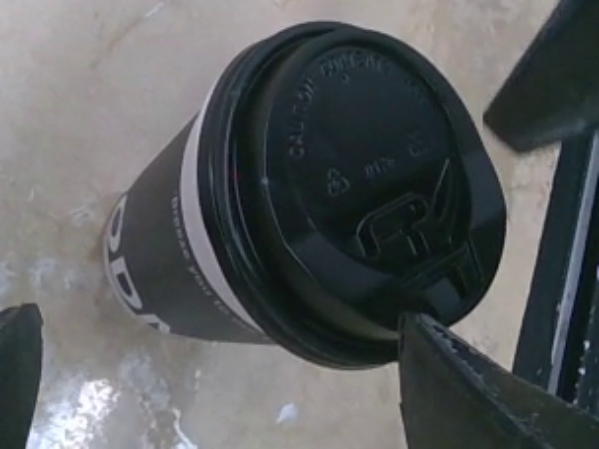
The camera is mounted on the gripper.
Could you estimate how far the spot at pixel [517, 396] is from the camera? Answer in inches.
Approximately 4.0 in.

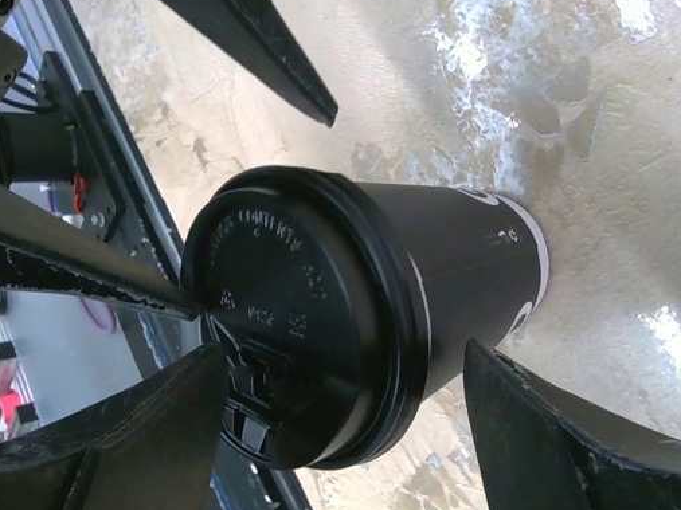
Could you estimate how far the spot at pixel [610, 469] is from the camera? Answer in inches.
Approximately 2.5 in.

